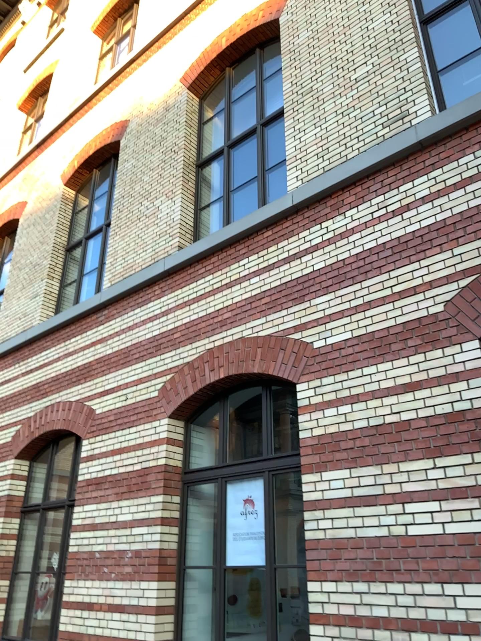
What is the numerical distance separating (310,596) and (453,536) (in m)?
1.23

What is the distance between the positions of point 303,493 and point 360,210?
2.51 m

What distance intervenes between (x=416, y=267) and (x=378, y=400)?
3.62ft

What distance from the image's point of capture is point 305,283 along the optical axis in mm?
4941

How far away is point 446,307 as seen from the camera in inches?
156

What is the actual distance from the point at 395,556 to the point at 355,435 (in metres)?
0.88

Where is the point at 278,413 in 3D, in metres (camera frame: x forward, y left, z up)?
(4.97, -0.36, -0.93)

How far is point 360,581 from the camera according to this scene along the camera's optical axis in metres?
3.72

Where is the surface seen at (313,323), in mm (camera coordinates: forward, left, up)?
(4750, -657, -82)

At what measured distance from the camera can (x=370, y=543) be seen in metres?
3.76

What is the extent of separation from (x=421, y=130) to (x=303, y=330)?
2.02m

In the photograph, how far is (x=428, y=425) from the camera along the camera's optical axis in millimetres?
3754

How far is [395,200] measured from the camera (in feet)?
15.1

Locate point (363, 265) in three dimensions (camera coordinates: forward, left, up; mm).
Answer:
(4625, -1076, 421)

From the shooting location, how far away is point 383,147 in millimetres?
4828

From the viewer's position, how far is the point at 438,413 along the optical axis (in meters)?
3.74

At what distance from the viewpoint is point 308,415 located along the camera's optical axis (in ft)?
14.7
